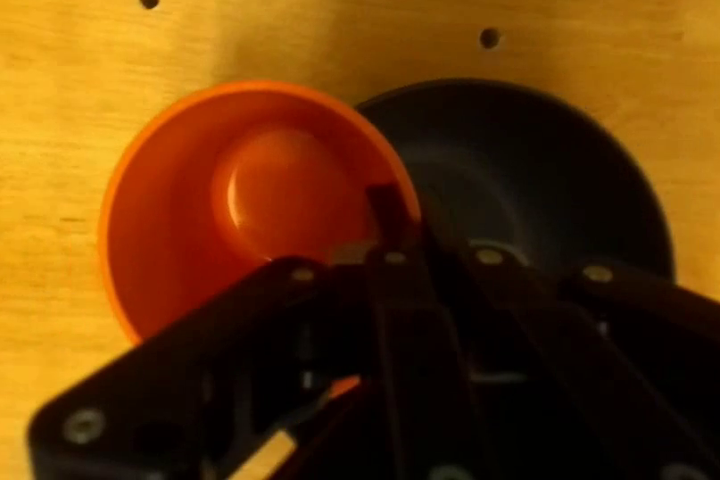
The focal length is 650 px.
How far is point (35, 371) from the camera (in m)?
0.33
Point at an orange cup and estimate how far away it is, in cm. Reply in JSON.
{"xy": [247, 169], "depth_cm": 23.2}
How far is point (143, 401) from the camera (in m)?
0.09
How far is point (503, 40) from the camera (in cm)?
30.7
